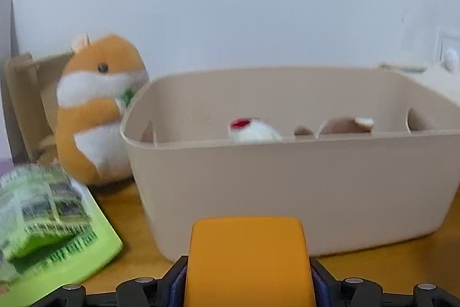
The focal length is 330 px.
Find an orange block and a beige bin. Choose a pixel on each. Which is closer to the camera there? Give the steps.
Orange block: at (249, 299), depth ≈ 10.7 cm
Beige bin: at (363, 190), depth ≈ 23.1 cm
Compare the depths: 10.7 < 23.1
Closer to the camera: orange block
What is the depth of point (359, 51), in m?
0.548
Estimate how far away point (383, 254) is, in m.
0.279
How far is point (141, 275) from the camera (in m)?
0.264
